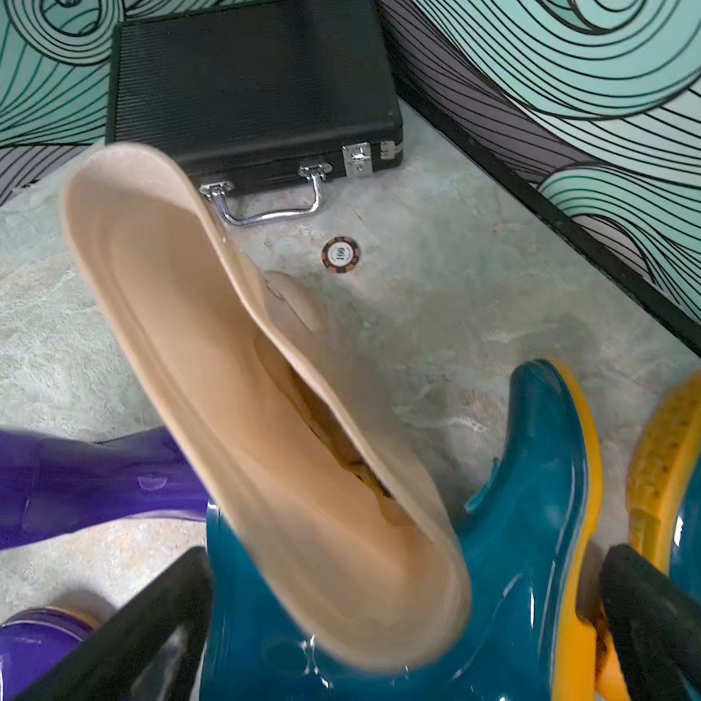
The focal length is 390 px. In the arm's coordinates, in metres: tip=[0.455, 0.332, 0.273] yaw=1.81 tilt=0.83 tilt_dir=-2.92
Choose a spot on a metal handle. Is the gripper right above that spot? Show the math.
Metal handle: at (214, 191)
Where the gripper would land: (394, 525)
Offset right in the picture ≈ -0.195 m
Offset up in the picture ≈ 0.305 m
Picture right, in the arm's axes = (cos(yaw), sin(yaw)) = (cos(1.81), sin(1.81)) = (-0.237, 0.972)
Picture up, in the arm's axes = (-sin(yaw), cos(yaw)) = (-0.972, -0.237)
Move = offset right × picture right + offset up × picture up = -0.195 × (-0.237, 0.972) + 0.305 × (-0.972, -0.237) = (-0.250, -0.262) m
Target = tip + move = (0.455, 0.332) + (-0.250, -0.262) = (0.205, 0.070) m
Distance to move = √((-0.250)² + (-0.262)²) = 0.362 m
Lined up (within 0.02 m)? 0.362 ≥ 0.02, so no
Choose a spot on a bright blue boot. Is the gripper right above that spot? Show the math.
Bright blue boot: at (522, 651)
Where the gripper would land: (394, 525)
Offset right in the picture ≈ 0.086 m
Offset up in the picture ≈ -0.070 m
Picture right, in the arm's axes = (cos(yaw), sin(yaw)) = (cos(1.81), sin(1.81)) = (-0.237, 0.972)
Picture up, in the arm's axes = (-sin(yaw), cos(yaw)) = (-0.972, -0.237)
Move = offset right × picture right + offset up × picture up = 0.086 × (-0.237, 0.972) + (-0.070) × (-0.972, -0.237) = (0.048, 0.100) m
Target = tip + move = (0.455, 0.332) + (0.048, 0.100) = (0.503, 0.432) m
Distance to move = √(0.048² + 0.100²) = 0.111 m
Lined up (within 0.02 m)? 0.111 ≥ 0.02, so no
